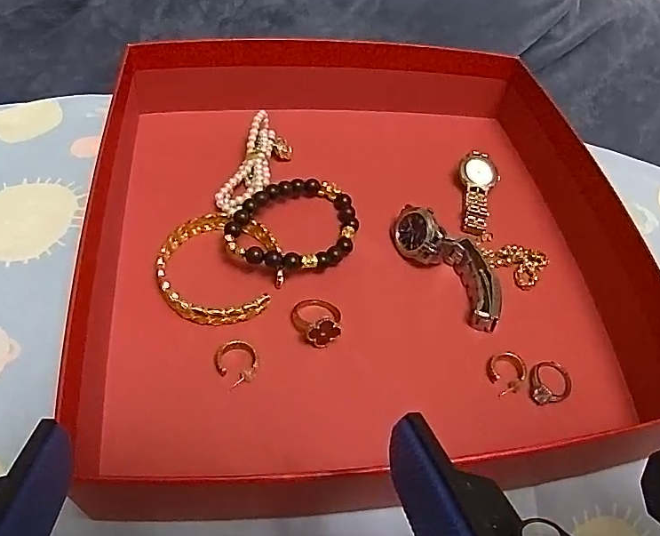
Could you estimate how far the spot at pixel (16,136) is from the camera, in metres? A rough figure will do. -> 0.28
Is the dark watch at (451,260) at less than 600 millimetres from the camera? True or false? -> True
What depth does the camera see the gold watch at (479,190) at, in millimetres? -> 294
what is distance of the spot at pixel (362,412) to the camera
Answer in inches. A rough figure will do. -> 8
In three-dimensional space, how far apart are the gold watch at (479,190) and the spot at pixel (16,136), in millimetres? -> 270
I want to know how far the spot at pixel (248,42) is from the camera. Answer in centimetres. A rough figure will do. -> 29
